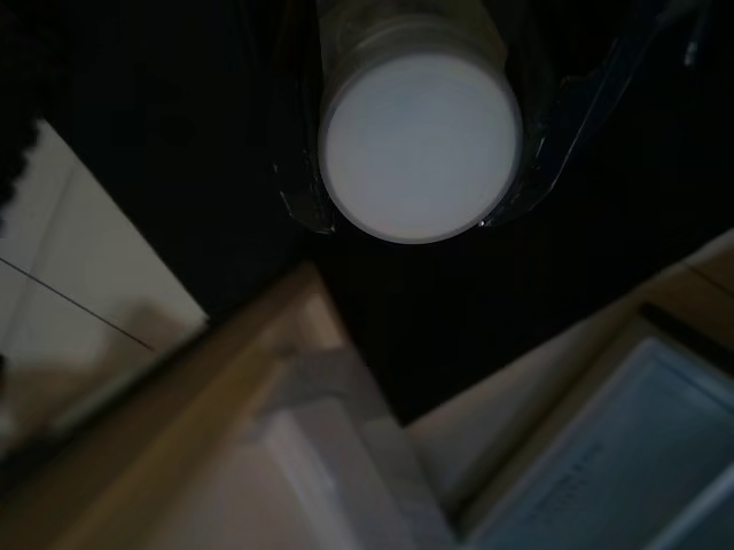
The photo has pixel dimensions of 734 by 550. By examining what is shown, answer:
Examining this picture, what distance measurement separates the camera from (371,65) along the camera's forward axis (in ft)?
0.22

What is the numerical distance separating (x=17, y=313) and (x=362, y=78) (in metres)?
0.98

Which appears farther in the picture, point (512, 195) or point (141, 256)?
point (141, 256)

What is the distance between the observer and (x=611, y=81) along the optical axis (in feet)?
0.22

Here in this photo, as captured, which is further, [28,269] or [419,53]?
[28,269]

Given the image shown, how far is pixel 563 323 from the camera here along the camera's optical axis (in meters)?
0.69

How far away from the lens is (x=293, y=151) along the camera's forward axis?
80mm

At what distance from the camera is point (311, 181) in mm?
86

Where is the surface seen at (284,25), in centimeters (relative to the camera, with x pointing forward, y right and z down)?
(6.7, -1.2, -3.9)

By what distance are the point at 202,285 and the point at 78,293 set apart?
242mm

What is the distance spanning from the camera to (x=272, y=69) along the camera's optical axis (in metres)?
0.07

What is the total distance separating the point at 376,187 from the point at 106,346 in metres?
0.88

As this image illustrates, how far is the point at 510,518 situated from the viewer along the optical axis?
0.66 m

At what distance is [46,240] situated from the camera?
762 millimetres

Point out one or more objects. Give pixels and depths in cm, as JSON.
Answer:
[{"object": "white-lidded jar", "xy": [419, 142], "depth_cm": 7.2}]

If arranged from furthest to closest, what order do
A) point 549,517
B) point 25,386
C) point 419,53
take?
point 25,386 > point 549,517 > point 419,53

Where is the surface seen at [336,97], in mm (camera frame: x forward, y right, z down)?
(69, -5, -29)

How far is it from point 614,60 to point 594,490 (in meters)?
0.65
